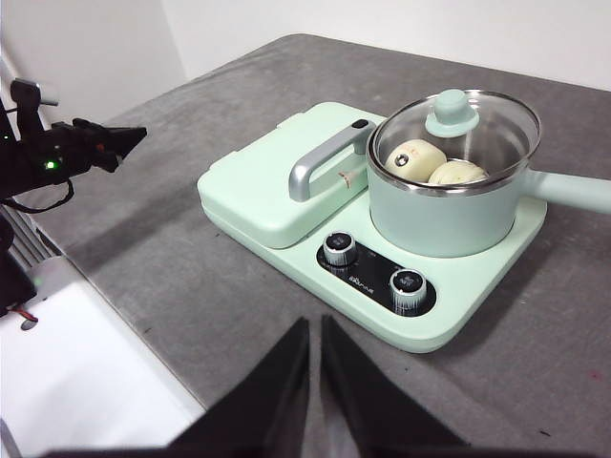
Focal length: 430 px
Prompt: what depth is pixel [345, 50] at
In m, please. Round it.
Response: 1.01m

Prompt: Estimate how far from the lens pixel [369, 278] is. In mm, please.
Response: 423mm

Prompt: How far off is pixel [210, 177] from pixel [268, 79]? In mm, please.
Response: 483mm

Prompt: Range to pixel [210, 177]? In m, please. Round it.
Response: 0.54m

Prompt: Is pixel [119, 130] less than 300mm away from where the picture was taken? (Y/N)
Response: N

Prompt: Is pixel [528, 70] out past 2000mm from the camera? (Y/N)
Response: N

